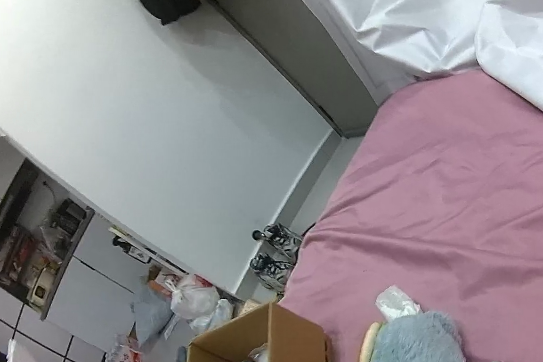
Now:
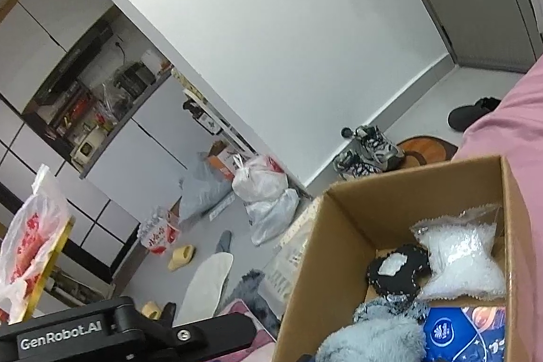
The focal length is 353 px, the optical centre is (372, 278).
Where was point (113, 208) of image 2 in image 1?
[78, 343]
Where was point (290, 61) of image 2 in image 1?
[190, 185]
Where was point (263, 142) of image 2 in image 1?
[185, 264]
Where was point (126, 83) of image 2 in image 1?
[61, 221]
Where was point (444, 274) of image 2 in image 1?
out of view
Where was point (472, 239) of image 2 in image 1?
hidden
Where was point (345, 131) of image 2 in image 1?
[255, 233]
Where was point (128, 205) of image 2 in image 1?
[90, 338]
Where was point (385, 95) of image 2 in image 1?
[283, 190]
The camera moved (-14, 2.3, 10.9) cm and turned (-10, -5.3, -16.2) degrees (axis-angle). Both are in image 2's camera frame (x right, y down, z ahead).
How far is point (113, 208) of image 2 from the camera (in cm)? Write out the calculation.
In image 1: (78, 343)
Lens distortion: too large to triangulate
Depth by eye ≈ 200.5 cm
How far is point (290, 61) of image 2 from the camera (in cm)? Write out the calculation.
In image 1: (190, 185)
Lens distortion: too large to triangulate
Depth by eye ≈ 95.3 cm
